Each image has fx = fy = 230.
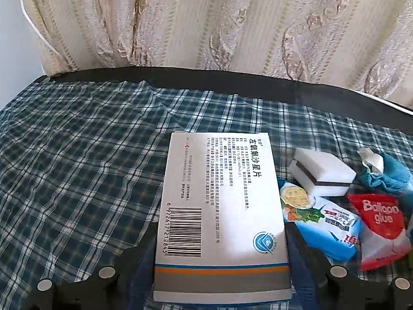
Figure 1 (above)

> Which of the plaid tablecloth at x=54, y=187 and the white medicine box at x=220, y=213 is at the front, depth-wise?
white medicine box
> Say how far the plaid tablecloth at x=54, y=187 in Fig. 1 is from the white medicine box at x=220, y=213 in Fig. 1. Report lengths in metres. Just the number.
0.206
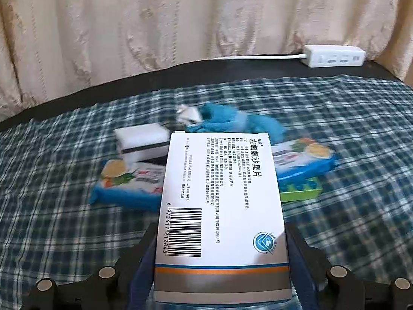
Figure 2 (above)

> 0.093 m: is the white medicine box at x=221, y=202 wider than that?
no
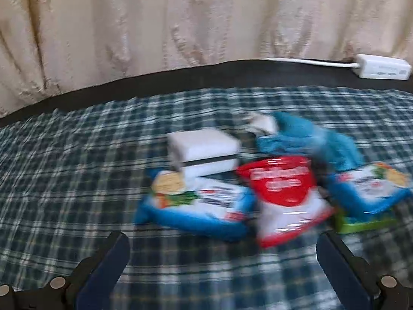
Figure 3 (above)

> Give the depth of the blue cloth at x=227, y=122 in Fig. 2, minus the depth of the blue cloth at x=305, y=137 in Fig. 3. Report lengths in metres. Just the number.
0.037
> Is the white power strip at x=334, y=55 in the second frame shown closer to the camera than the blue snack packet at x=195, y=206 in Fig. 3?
no
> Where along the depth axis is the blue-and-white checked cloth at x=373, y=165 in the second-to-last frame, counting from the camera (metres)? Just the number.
0.242
